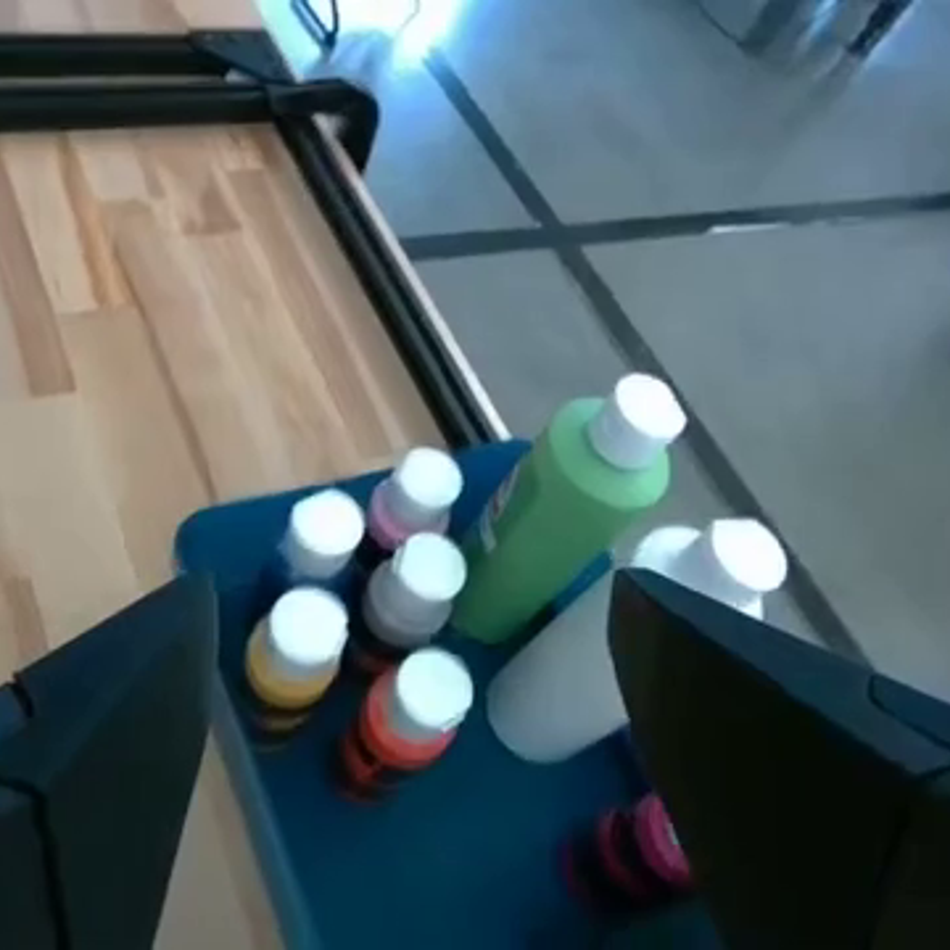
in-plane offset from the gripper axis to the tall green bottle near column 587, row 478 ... 0.074 meters right; 0.057 meters down
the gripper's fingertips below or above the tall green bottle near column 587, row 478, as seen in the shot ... below
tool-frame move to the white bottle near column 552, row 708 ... 0.072 meters right; 0.160 meters down; 0.200 meters forward
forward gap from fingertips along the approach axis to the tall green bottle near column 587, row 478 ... 0.193 meters
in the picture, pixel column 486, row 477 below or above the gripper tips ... above
